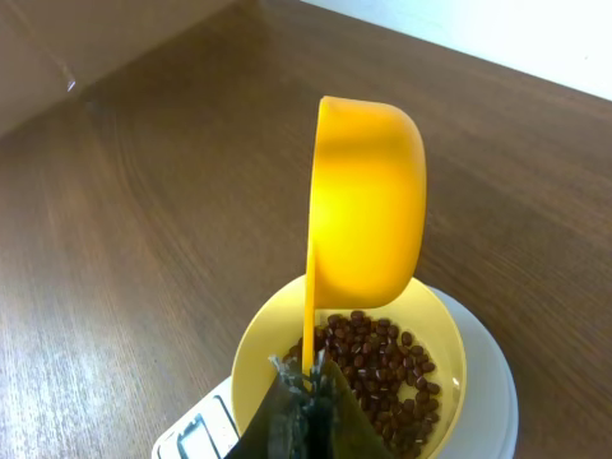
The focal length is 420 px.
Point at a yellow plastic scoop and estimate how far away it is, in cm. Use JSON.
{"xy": [366, 208], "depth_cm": 10.4}
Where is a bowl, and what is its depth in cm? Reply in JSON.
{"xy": [417, 311], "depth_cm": 23.6}
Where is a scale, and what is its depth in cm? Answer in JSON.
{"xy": [202, 435], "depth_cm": 27.2}
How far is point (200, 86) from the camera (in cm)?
65.5
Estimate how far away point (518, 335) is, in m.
0.275
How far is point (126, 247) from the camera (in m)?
0.449
